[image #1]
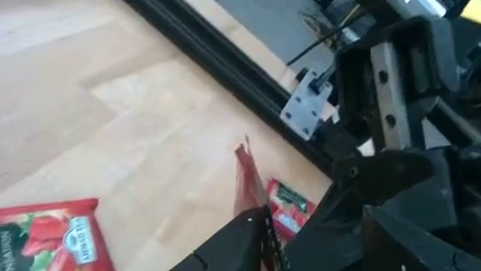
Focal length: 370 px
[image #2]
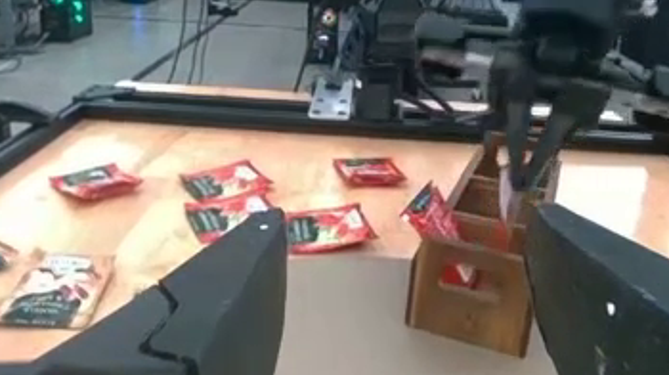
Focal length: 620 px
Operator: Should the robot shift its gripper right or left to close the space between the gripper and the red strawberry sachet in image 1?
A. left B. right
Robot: A.
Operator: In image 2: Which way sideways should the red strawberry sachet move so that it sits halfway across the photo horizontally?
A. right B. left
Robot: B.
